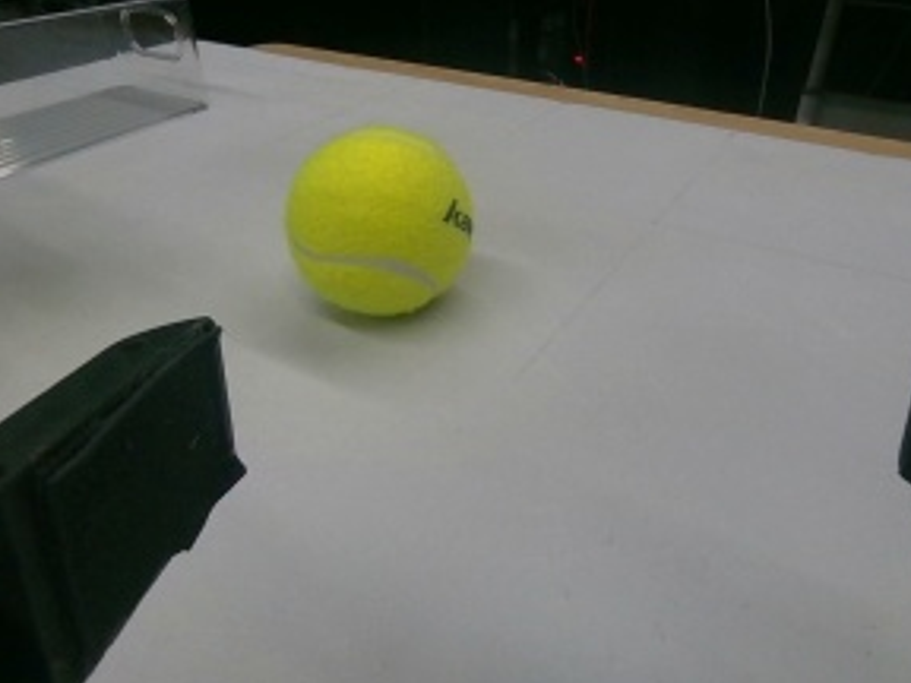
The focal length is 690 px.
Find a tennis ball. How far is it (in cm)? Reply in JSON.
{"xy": [381, 207], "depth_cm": 21.4}
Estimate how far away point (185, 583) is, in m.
0.161
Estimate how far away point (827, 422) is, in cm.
20.9
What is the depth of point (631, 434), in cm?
20.4
